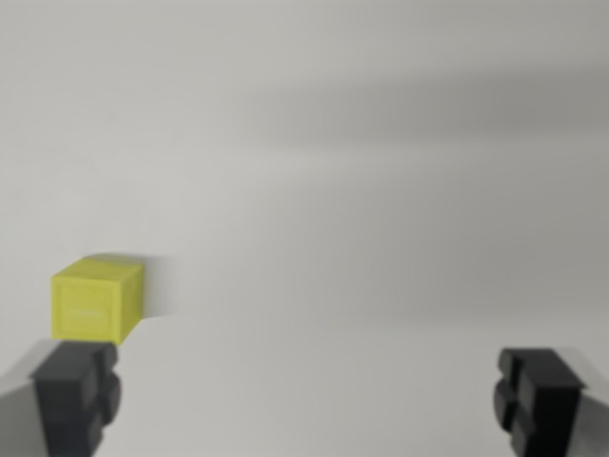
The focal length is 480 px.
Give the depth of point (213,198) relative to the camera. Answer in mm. 421 mm
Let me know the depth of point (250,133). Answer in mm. 411 mm
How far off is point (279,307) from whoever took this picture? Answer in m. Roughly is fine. 0.44 m
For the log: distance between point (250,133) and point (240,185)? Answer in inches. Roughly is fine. 2 in
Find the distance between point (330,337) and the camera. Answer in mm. 449 mm
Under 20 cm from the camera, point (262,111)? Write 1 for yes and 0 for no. 0
